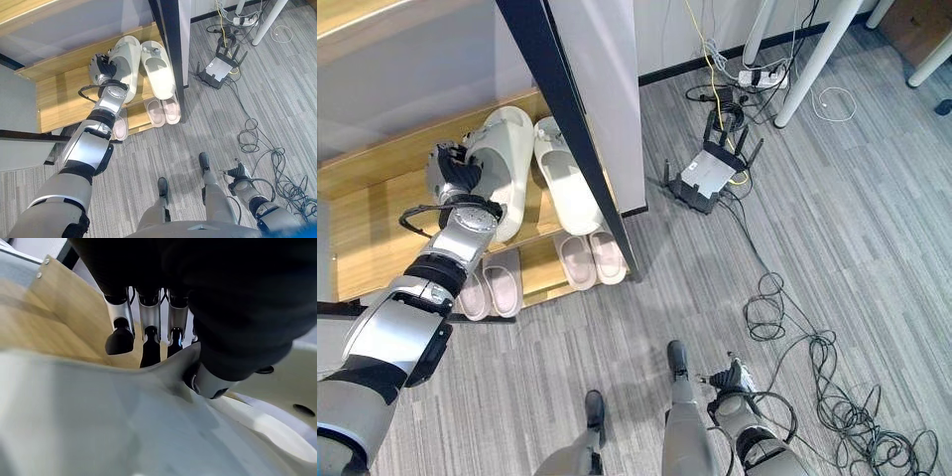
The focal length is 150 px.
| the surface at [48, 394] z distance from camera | 101 millimetres |
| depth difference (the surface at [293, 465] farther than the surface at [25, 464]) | 66 millimetres |
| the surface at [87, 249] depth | 71 millimetres |
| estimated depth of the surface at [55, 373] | 114 millimetres |
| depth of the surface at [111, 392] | 110 millimetres |
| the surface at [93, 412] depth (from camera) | 96 millimetres |
